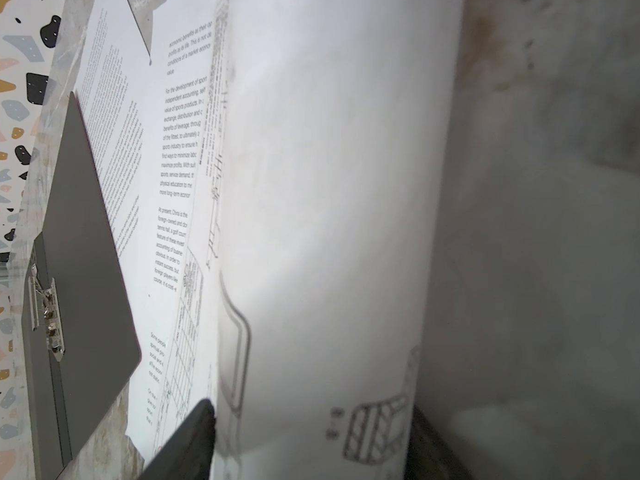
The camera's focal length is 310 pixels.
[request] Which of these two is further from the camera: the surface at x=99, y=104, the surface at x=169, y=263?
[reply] The surface at x=99, y=104
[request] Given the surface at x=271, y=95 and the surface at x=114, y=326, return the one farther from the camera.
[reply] The surface at x=114, y=326
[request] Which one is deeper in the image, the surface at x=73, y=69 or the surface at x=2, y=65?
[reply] The surface at x=2, y=65
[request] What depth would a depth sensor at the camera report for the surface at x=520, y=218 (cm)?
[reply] 7.9 cm
